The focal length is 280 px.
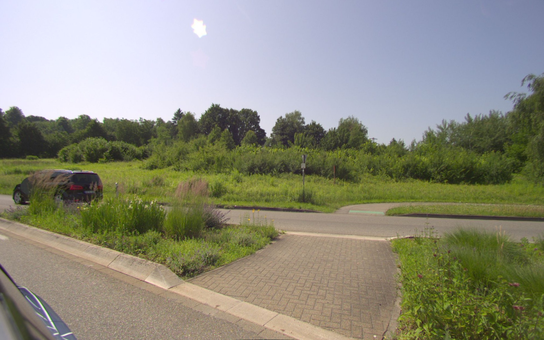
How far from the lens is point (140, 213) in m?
6.50

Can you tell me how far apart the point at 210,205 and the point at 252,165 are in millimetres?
18519

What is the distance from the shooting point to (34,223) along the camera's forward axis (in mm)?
7115

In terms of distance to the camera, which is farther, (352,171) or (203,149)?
(203,149)

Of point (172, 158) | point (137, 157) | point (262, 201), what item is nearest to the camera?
point (262, 201)

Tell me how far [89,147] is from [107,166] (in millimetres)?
11327

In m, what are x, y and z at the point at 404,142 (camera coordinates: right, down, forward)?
(26.19, -4.87, 54.29)

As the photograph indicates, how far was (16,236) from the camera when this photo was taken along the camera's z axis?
6.44 metres

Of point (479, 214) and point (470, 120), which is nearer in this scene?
point (479, 214)

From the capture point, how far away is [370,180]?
24.9 metres

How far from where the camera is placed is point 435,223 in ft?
30.6

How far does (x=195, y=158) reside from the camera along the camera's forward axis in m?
29.8

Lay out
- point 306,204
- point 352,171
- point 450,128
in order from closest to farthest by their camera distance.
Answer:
point 306,204 → point 352,171 → point 450,128

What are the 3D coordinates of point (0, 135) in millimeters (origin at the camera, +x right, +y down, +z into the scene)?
(-66574, -8192, 70336)

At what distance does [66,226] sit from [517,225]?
41.2 feet

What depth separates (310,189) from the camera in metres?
14.5

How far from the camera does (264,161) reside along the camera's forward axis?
1035 inches

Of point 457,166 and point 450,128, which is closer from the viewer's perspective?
point 457,166

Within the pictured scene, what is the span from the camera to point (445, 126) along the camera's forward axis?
64.3 meters

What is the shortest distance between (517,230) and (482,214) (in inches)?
120

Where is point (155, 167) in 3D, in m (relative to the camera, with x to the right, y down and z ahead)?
(-13.51, -0.21, 33.86)

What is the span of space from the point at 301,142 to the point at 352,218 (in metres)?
30.7

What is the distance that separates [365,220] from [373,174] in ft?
60.7
